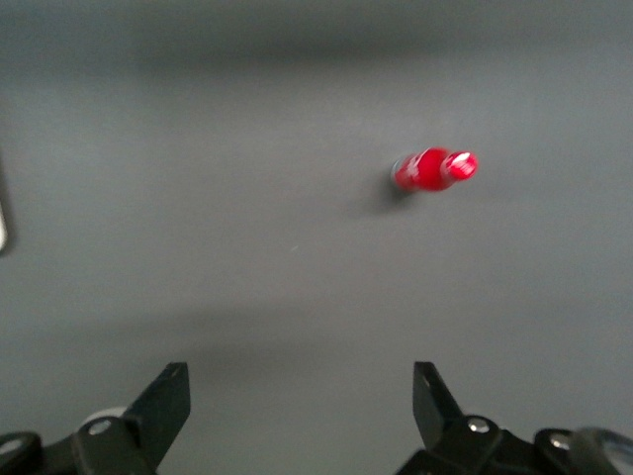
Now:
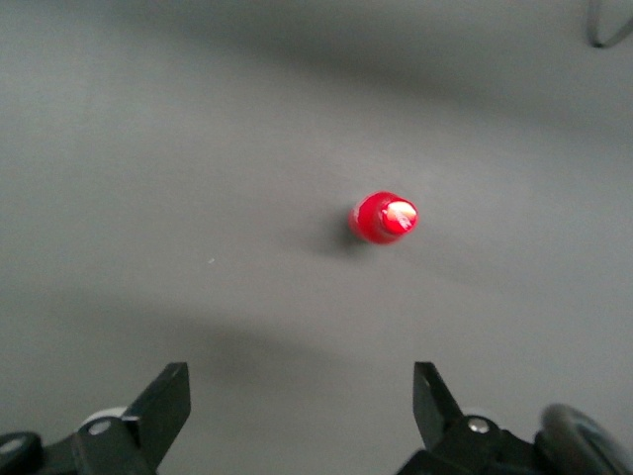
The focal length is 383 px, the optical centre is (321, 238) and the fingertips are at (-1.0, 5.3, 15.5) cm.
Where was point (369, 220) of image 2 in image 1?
[435, 175]
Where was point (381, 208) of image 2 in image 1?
[445, 163]
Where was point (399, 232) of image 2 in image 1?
[463, 177]
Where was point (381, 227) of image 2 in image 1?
[449, 178]
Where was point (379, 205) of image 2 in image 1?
[442, 160]
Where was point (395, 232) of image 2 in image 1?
[460, 178]
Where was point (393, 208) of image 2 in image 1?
[456, 160]
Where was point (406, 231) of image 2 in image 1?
[470, 175]
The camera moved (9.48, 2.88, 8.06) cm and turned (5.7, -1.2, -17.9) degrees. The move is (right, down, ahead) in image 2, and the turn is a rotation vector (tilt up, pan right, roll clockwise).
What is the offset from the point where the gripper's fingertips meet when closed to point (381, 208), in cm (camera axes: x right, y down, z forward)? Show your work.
In image 1: (445, 163)
Lens distortion: small
With the camera's turn undone = (445, 163) rotated by (-5.7, 1.2, 17.9) degrees = (464, 244)
Parallax in x = 464 - 381 = 83 px
Pixels from centre = 464 - 321 = 143 px
Depth = (focal length * move right - pixels from centre * move ahead) / parallax = (383 * 9.48 - 143 * 8.06) / 83 = (3630.84 - 1152.58) / 83 = 2478.26 / 83 = 29.9 cm
Right of the camera = (x - centre x) * depth / focal length = (381 - 321) * 29.9 / 383 = 4.7 cm
Down from the camera = (y - centre y) * depth / focal length = (208 - 238) * 29.9 / 383 = -2.3 cm
From the fingertips = (right, down, depth) - fingertips = (4.7, -2.3, 29.9) - (-1.0, 5.3, 15.5) = (5.7, -7.6, 14.4) cm
Would the fingertips close on that exact spot? no
